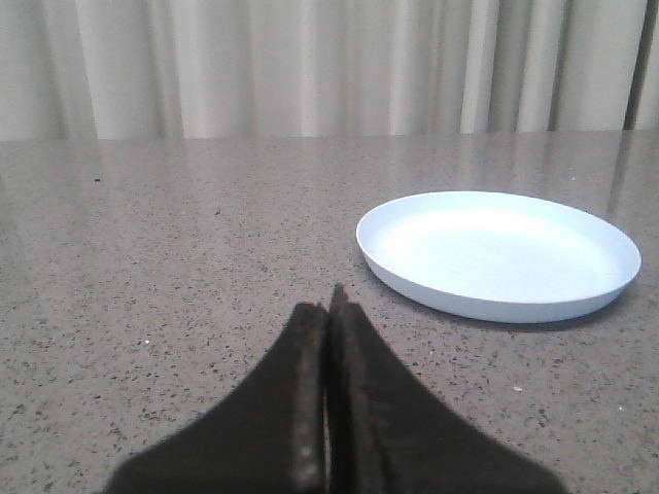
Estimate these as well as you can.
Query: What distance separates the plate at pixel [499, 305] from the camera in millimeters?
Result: 274 millimeters
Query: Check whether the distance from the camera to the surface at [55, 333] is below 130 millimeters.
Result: no
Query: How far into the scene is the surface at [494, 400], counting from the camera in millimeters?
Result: 230 millimeters
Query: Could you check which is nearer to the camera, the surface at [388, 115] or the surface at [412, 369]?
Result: the surface at [412, 369]
